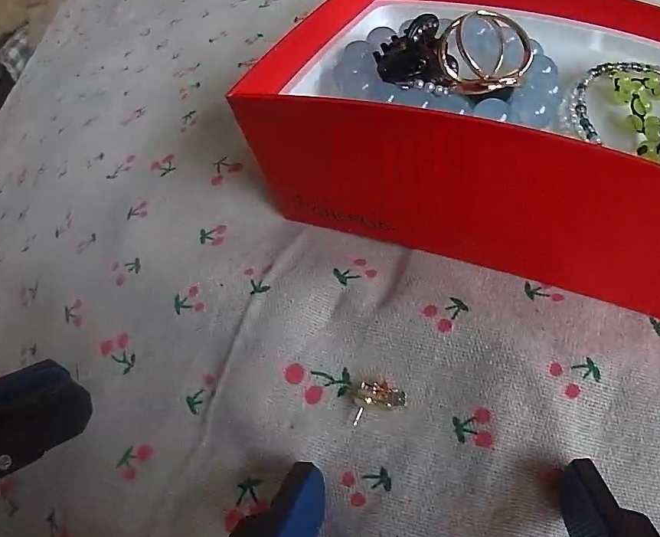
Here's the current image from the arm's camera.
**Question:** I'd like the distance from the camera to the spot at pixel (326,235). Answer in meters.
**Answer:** It's roughly 0.160 m from the lens.

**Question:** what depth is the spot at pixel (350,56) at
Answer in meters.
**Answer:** Roughly 0.150 m.

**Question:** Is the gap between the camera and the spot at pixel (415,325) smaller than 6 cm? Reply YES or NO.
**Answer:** NO

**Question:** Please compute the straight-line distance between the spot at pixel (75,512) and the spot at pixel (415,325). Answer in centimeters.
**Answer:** I'd say 13.0 cm.

